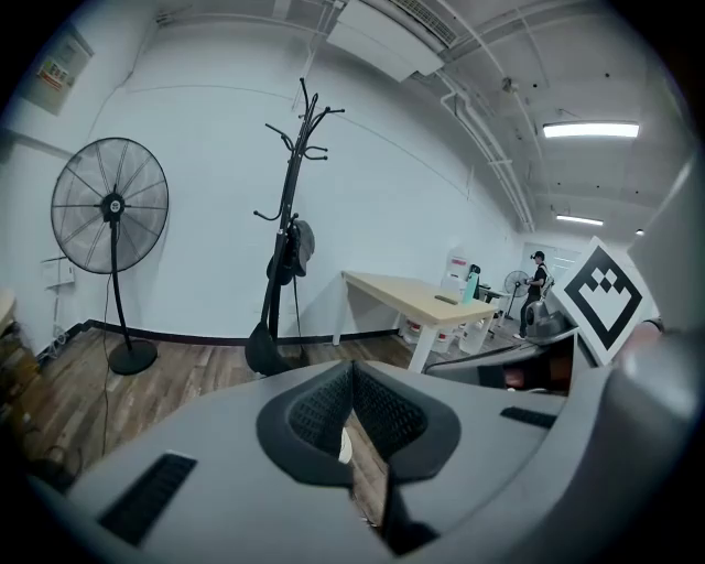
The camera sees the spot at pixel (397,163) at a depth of 1.547 meters.
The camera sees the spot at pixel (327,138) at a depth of 1.184 meters.
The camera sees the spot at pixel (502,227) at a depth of 3.276 meters.
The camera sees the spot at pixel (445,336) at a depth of 1.809 meters.
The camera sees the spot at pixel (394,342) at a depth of 1.941 meters.
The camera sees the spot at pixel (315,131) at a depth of 1.122 meters.
